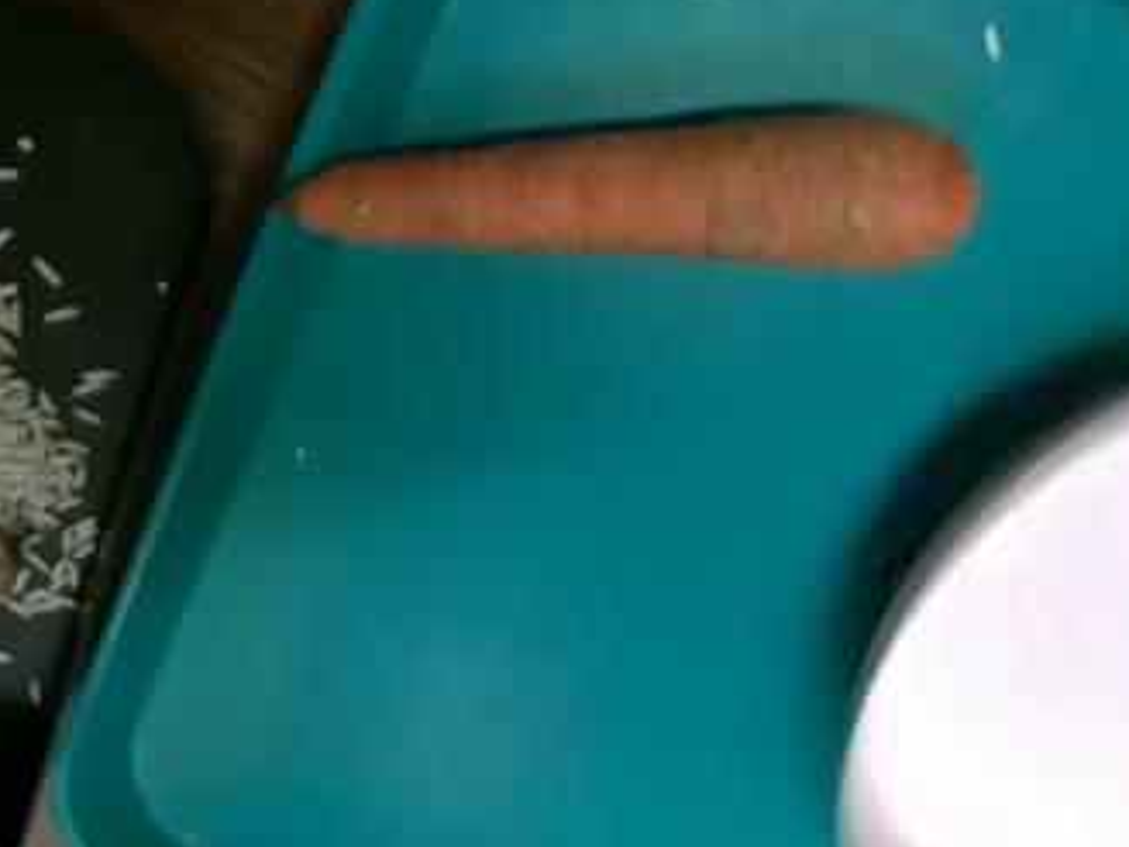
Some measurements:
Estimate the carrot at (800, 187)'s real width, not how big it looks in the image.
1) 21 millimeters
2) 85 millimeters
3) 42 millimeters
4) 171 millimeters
1)
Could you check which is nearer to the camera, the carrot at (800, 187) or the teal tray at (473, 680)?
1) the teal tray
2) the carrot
2)
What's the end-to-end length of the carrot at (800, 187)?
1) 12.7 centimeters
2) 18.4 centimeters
1)
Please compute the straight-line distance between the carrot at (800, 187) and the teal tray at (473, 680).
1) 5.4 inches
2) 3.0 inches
1)
